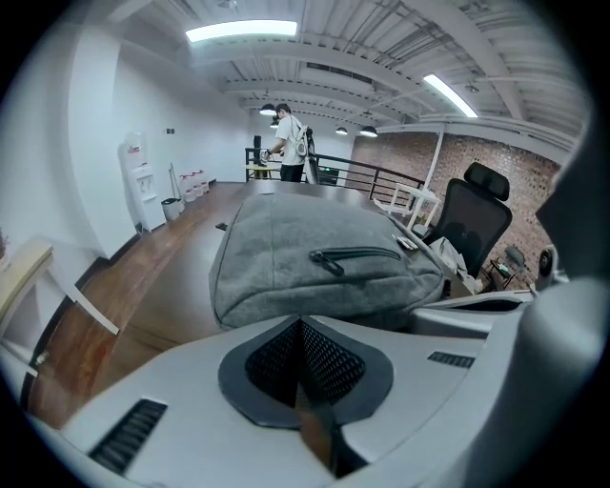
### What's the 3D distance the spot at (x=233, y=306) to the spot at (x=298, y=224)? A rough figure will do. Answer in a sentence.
The distance separating the spot at (x=233, y=306) and the spot at (x=298, y=224) is roughly 0.13 m.

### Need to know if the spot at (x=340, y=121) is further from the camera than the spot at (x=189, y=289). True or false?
true

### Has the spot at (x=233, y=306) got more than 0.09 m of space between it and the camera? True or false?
true

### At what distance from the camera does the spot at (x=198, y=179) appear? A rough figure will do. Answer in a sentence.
The image puts the spot at (x=198, y=179) at a depth of 2.46 m.

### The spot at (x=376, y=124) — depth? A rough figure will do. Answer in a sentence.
The distance from the camera to the spot at (x=376, y=124) is 4.07 m.

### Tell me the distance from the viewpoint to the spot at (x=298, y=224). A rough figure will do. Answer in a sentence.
Seen from the camera, the spot at (x=298, y=224) lies at a depth of 0.20 m.

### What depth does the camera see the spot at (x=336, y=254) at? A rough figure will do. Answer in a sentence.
The distance from the camera to the spot at (x=336, y=254) is 0.17 m.

